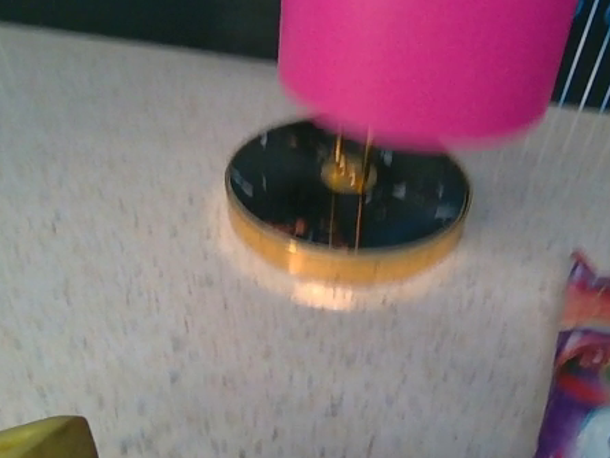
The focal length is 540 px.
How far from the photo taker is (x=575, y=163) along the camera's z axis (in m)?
0.395

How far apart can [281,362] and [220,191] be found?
14.3 cm

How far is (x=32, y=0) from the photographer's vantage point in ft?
1.765

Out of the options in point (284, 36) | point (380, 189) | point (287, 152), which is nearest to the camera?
point (284, 36)

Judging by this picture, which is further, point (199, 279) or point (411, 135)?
point (199, 279)

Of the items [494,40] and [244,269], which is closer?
[494,40]

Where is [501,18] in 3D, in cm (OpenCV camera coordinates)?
(4.5, -4.8, 12.0)

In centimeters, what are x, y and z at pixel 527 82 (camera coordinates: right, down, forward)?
(5.7, -3.7, 13.3)

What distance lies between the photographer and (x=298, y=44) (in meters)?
0.150

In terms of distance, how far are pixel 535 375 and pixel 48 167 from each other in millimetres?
328

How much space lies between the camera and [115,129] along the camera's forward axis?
415mm

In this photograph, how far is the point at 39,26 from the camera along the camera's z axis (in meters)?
0.553

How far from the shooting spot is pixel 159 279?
0.296m

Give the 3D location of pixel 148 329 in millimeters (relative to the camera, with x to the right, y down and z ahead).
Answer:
(-76, 50, 270)

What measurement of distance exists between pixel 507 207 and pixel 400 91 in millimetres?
245

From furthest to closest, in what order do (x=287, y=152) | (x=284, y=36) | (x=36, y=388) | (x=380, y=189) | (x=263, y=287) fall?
(x=287, y=152) > (x=380, y=189) > (x=263, y=287) > (x=36, y=388) > (x=284, y=36)

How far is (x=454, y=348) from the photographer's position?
262mm

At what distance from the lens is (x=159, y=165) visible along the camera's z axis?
38.0 cm

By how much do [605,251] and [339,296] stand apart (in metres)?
0.173

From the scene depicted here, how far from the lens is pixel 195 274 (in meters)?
0.299

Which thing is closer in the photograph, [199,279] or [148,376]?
[148,376]

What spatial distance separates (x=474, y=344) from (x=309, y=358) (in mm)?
84
